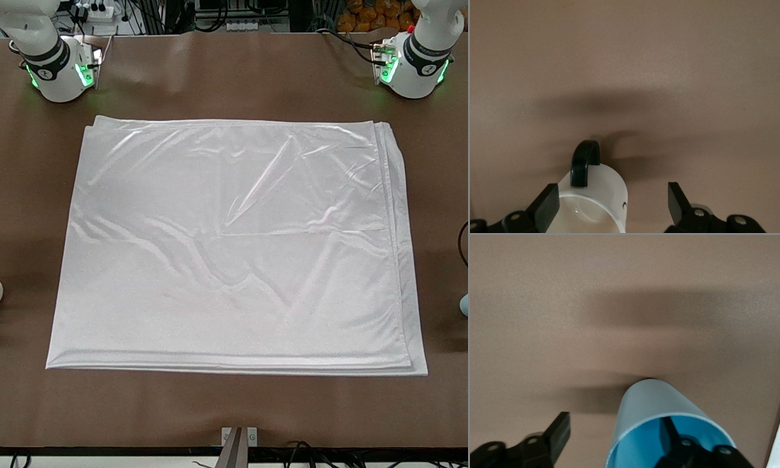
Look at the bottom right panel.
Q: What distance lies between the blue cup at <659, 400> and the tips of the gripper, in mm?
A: 61
